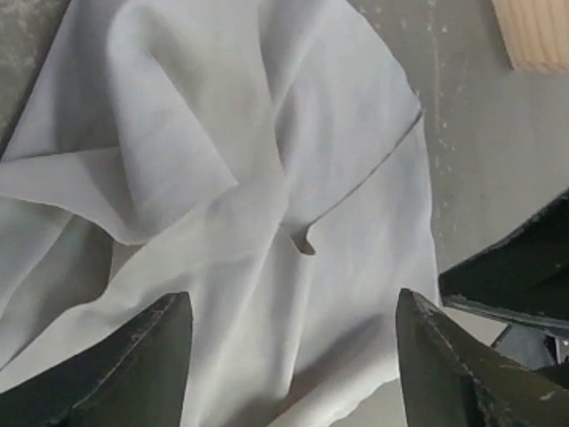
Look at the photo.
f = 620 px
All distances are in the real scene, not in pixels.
Q1. Kindly provide the distance between the spot at (495, 271) and the spot at (185, 137).
A1. 11.5 centimetres

Q2. For this photo, is the spot at (185, 137) or the spot at (405, 33) closer to the camera?
A2. the spot at (185, 137)

Q3. Which is nearest the camera out of the spot at (495, 271) and the spot at (568, 16)?
A3. the spot at (495, 271)

Q4. distance from the spot at (498, 106) to the spot at (270, 301)?
A4. 17.1 centimetres

Q5. Between the spot at (286, 35) and the spot at (405, 33), what's the distance?
A5. 6.9 centimetres

Q6. what is distance of the spot at (498, 106) to the camera
A6. 32.4 centimetres

Q7. How far away from the viewer does the spot at (270, 301) sit?
A7. 23.9 centimetres

